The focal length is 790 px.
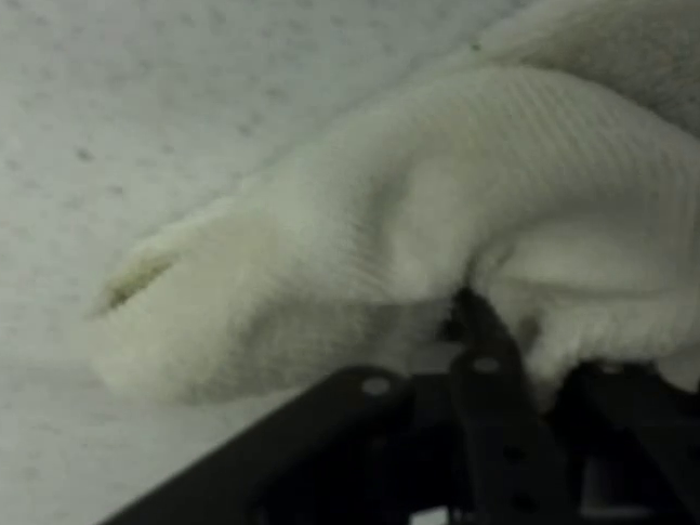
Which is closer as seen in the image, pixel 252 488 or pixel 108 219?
pixel 252 488

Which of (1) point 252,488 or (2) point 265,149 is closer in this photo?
(1) point 252,488

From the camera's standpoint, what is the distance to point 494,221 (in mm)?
137

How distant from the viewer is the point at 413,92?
0.140 meters

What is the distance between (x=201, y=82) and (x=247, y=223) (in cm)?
2.7

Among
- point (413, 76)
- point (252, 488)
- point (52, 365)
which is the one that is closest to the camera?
point (252, 488)

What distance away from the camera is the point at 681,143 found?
13.2 centimetres

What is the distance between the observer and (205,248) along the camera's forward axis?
0.504 ft

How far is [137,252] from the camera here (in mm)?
163

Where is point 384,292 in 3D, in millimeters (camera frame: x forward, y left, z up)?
(145, -6, -5)

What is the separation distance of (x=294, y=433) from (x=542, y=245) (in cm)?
5.7

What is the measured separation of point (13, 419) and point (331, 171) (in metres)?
0.118

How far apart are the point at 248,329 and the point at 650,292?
2.86 inches

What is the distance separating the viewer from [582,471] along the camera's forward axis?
12.9 cm

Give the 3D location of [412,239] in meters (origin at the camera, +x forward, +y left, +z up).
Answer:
(0.141, -0.011, 0.004)

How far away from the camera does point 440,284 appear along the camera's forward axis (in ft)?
0.474

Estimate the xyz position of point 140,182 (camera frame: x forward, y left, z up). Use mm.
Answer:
(160, 42, 16)

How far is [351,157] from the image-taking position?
13.9 centimetres

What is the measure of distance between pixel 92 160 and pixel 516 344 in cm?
8.9

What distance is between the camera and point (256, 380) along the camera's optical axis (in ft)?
0.525

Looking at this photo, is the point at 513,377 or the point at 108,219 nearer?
the point at 513,377

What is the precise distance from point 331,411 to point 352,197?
0.041 meters

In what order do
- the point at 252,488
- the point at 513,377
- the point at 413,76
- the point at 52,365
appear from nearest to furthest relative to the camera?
the point at 252,488
the point at 513,377
the point at 413,76
the point at 52,365
